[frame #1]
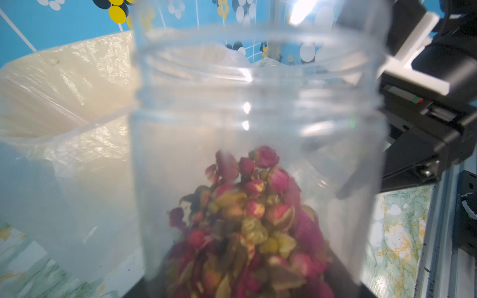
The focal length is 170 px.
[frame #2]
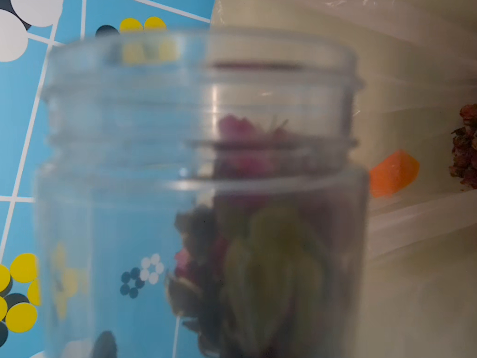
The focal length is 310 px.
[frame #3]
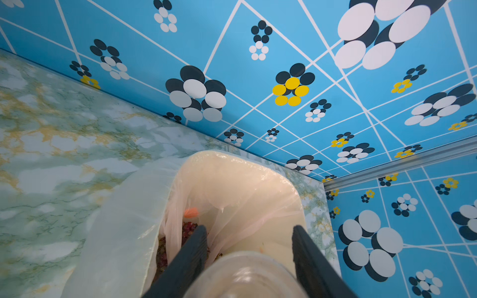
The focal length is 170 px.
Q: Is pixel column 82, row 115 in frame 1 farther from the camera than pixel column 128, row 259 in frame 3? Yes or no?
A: Yes.
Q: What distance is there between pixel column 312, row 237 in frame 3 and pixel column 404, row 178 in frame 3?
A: 408 millimetres.
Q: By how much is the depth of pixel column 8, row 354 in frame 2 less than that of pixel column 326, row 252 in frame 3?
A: 305 millimetres.
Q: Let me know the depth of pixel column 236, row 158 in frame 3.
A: 226 millimetres.
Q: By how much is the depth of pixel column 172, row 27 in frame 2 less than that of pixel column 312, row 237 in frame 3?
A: 203 millimetres.
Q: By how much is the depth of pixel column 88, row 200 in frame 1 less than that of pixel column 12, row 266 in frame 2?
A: 220 millimetres.
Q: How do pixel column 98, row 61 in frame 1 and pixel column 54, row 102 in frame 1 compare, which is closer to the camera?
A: Pixel column 54, row 102 in frame 1.
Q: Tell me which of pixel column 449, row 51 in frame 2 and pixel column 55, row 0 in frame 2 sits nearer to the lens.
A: Pixel column 449, row 51 in frame 2.
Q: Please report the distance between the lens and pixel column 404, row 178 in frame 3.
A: 634 millimetres.
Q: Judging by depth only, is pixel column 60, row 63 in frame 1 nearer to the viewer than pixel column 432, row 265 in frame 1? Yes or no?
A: Yes.
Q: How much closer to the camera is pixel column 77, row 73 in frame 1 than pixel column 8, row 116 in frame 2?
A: 98 millimetres.
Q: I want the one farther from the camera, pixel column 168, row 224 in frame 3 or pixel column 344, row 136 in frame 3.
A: Pixel column 344, row 136 in frame 3.
